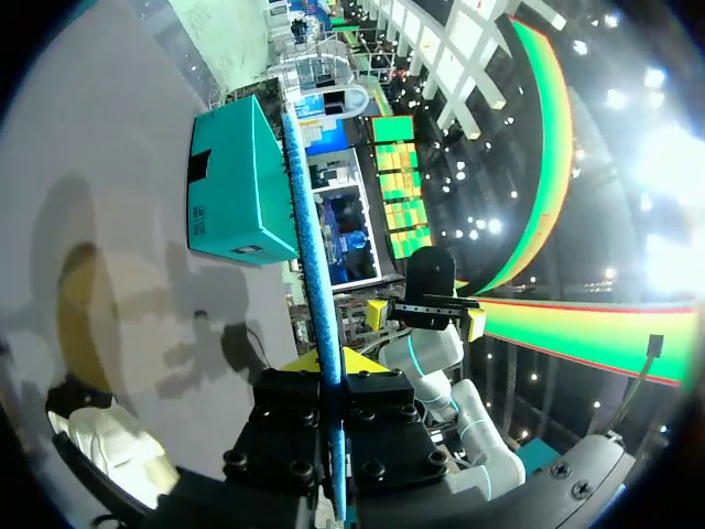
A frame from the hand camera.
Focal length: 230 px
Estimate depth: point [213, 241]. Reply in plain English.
In camera coordinates, point [213, 241] has a depth of 1.1 ft.

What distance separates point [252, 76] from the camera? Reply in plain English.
The depth of point [252, 76] is 9.5 ft.

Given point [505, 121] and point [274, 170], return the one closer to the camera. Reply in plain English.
Comparing point [505, 121] with point [274, 170], the nearer to the camera is point [274, 170].

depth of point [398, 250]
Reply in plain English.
Relative to the camera, point [398, 250] sits at a depth of 22.5 ft.

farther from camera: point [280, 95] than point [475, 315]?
Yep.

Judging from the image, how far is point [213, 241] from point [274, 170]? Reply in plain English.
The real-world distance between point [213, 241] and point [274, 170] is approximately 1.4 ft.

